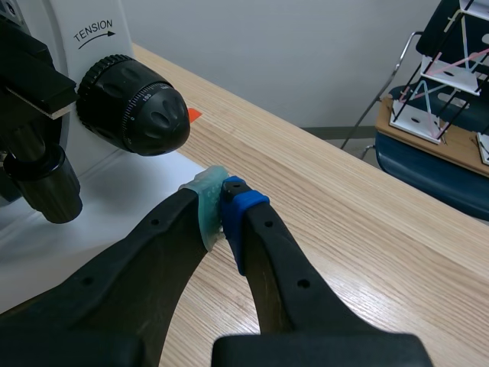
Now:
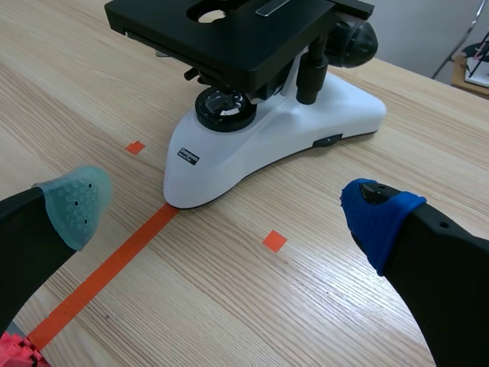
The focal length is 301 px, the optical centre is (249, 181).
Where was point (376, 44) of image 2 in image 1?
[180, 127]
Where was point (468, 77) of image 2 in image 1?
[393, 121]
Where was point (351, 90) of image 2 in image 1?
[188, 174]
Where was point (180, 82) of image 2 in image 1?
out of view
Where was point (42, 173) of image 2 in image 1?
out of view
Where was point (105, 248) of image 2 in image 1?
out of view
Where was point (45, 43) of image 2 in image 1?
out of view
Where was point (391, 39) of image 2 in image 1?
[323, 73]
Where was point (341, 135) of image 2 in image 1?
hidden
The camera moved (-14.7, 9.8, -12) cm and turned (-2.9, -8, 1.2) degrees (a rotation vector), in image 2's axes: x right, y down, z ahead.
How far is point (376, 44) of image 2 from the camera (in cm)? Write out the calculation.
In image 1: (180, 127)
Lens distortion: small
Corrected for the turn = (180, 127) rotated by (2.9, 8, -1.2) degrees = (221, 113)
Parallax in x = 221 - 376 = -155 px
Pixels from centre = 221 - 249 = -28 px
Depth = (focal length * move right - pixels from centre * move ahead) / parallax = (301 * (-14.7) - (-28) * (-12)) / (-155) = (-4424.7 - 336) / (-155) = -4760.7 / (-155) = 30.7 cm
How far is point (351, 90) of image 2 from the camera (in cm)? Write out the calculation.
In image 1: (188, 174)
Lens distortion: small
Corrected for the turn = (188, 174) rotated by (2.9, 8, -1.2) degrees = (230, 160)
Parallax in x = 230 - 351 = -121 px
Pixels from centre = 230 - 249 = -19 px
Depth = (focal length * move right - pixels from centre * move ahead) / parallax = (301 * (-14.7) - (-19) * (-12)) / (-121) = (-4424.7 - 228) / (-121) = -4652.7 / (-121) = 38.5 cm
